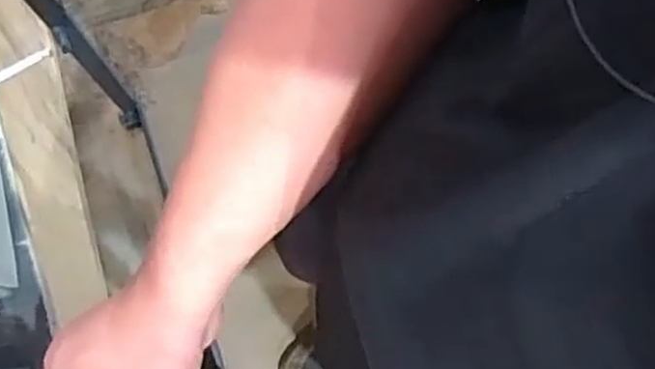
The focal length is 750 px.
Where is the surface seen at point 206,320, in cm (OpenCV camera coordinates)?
(-6.6, 7.2, 40.6)

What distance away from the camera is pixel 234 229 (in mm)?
384

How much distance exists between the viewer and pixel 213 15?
1395 millimetres

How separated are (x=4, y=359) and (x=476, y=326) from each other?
381 mm

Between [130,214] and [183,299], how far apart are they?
0.978m

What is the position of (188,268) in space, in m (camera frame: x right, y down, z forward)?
(-0.072, 0.042, 0.387)

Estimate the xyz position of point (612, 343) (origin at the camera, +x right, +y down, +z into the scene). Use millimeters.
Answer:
(85, 47, 247)

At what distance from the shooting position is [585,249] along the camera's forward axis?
249mm

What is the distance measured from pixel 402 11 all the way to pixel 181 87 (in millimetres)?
1042

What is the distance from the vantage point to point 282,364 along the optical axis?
1.287m

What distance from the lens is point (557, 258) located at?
0.256 metres

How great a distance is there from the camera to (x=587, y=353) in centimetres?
25.3

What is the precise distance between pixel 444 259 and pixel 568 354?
5.3 centimetres

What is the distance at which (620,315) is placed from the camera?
9.59 inches

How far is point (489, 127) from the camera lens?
28.0 cm

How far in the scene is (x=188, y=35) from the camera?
4.532 feet
